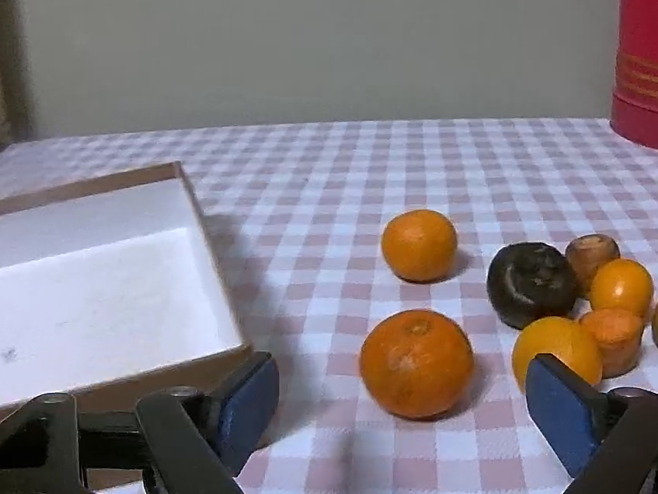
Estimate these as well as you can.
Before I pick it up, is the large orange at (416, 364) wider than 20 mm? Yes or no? Yes.
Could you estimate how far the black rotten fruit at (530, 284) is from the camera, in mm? 252 mm from the camera.
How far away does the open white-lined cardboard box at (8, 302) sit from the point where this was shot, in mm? Its depth is about 274 mm.
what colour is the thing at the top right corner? It's red.
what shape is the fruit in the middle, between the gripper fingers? It's round, slightly flattened like a mandarin.
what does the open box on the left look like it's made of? Cardboard
